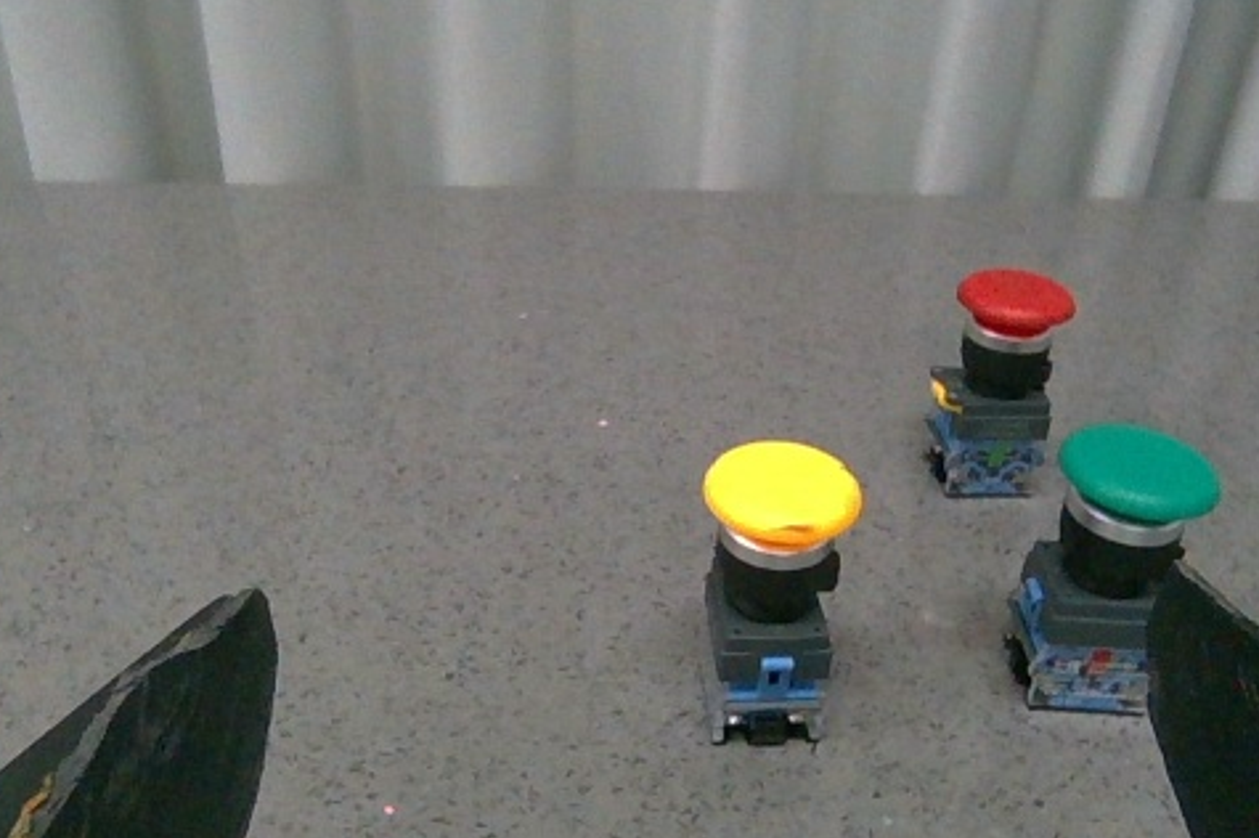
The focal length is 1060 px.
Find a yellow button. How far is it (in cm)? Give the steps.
Position in the image: (775, 494)
Edges: (703, 494), (860, 494)
Size in pixels = 860 - 703 = 157 px
Actual size ≈ 3.8 cm
Depth = focal length × actual size / size in pixels = 1060 × 3.8 / 157 = 25.7 cm
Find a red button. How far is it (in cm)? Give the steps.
Position in the image: (1011, 303)
Edges: (963, 303), (1074, 303)
Size in pixels = 1074 - 963 = 111 px
Actual size ≈ 3.6 cm
Depth = focal length × actual size / size in pixels = 1060 × 3.6 / 111 = 34.4 cm
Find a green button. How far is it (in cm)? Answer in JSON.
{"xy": [1141, 476], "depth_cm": 26.1}
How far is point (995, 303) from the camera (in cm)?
35.1
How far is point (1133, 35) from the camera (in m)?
0.633
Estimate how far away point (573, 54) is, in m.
0.662
